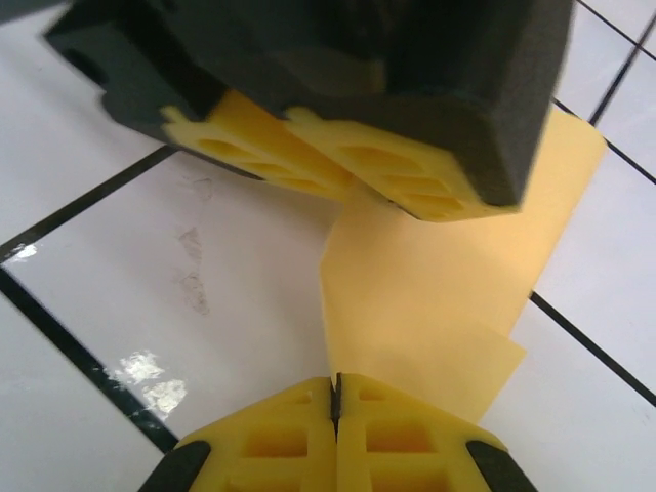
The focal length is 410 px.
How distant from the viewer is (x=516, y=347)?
121mm

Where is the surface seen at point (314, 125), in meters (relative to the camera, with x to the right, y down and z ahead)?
(-0.002, -0.014, 0.046)

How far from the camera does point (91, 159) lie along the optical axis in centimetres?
10.9

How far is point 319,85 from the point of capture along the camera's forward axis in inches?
1.42

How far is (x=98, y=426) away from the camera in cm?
8.4

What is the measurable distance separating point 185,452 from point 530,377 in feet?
0.327

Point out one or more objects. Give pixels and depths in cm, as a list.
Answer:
- paper (441, 278): 12.3 cm

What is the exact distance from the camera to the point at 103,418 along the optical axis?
0.278ft

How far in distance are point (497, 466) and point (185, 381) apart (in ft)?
0.220

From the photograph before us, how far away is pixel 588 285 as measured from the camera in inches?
5.53

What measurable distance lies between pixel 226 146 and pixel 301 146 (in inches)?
0.56

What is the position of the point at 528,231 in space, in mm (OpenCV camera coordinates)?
(70, -7, 141)

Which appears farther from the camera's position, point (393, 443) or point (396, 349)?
point (396, 349)

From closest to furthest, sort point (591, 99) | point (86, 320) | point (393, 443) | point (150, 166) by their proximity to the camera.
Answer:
point (393, 443) < point (86, 320) < point (150, 166) < point (591, 99)

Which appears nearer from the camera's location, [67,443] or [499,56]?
[499,56]

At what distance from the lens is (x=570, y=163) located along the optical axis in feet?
0.530

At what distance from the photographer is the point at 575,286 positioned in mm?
139

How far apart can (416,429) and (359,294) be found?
0.050m
